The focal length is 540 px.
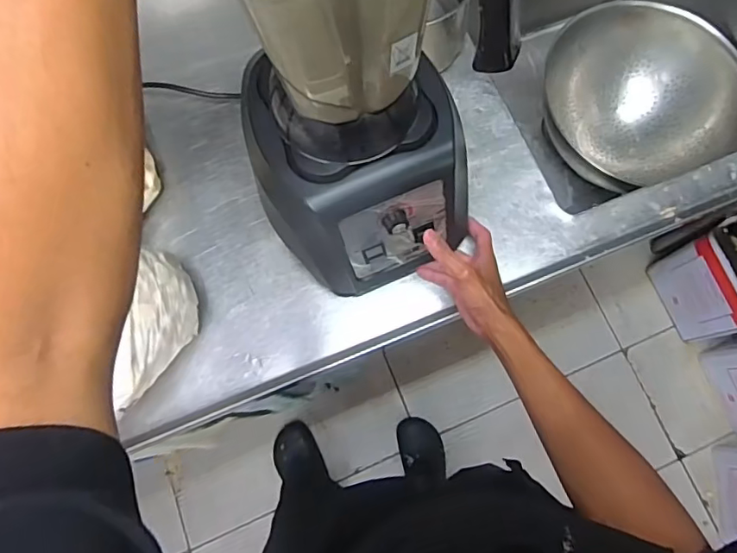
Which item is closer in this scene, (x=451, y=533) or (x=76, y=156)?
(x=76, y=156)

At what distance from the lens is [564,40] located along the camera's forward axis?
3.082ft

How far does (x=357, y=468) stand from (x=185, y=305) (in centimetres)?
95.2

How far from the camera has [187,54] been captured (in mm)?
769

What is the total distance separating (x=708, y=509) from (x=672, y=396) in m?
0.279

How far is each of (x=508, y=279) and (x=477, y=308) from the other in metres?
0.118

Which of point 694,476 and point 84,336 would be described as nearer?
point 84,336

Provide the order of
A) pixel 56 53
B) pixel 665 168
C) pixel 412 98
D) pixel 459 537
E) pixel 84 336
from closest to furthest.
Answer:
pixel 56 53 < pixel 84 336 < pixel 459 537 < pixel 412 98 < pixel 665 168

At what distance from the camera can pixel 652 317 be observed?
56.66 inches

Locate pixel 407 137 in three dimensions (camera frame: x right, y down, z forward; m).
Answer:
(0.040, -0.135, 0.507)

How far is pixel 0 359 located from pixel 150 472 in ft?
4.410

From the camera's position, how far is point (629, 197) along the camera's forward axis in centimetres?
66.8

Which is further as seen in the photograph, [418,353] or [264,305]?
[418,353]

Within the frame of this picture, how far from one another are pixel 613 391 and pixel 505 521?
120.2 centimetres

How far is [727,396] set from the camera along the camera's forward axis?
4.360 feet

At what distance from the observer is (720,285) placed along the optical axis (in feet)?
3.803

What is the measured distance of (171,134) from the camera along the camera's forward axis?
732mm

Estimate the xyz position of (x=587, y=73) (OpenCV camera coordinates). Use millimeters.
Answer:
(426, -393, 974)

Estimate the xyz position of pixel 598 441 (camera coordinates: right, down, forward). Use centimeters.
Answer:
(20.5, 14.4, 46.9)

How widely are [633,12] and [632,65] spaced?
12.3 cm

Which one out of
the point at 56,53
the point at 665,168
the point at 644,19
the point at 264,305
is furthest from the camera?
the point at 665,168

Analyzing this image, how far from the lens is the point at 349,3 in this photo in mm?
319

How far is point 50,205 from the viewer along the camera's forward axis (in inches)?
7.54
